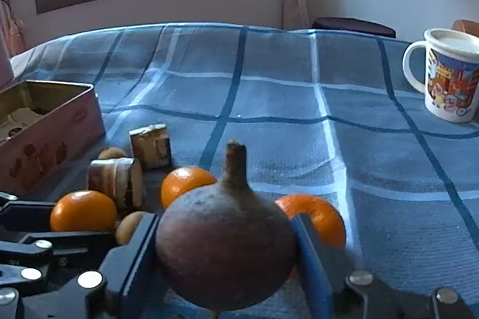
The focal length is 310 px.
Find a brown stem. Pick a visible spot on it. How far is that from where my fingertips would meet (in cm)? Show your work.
Where the fingertips would meet: at (227, 226), depth ≈ 12.9 cm
Brown stem: at (235, 178), depth ≈ 10.1 cm
Forward = object depth - fingertip depth = 10.1 - 12.9 = -2.8 cm
Right of the fingertips ≈ 0.2 cm
Down from the fingertips ≈ -2.5 cm
Distance = sqrt(forward^2 + right^2 + down^2) = sqrt((-2.8)^2 + 0.2^2 + (-2.5)^2) = 3.8 cm
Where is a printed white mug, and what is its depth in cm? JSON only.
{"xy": [458, 59], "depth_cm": 25.1}
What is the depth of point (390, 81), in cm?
36.5
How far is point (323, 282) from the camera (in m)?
0.075
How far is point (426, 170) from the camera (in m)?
0.219
